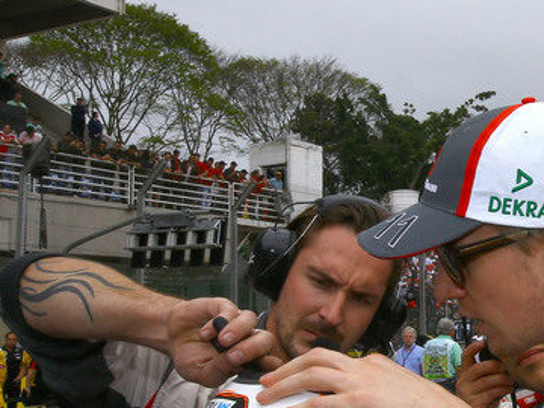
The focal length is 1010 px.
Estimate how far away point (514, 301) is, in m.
0.956
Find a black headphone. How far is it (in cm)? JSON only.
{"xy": [286, 250], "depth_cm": 136.1}
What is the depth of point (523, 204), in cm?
92.7
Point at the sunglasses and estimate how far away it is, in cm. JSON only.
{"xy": [470, 251], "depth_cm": 95.7}
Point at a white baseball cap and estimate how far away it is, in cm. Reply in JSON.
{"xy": [510, 180], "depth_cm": 92.8}
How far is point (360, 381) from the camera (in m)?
0.882
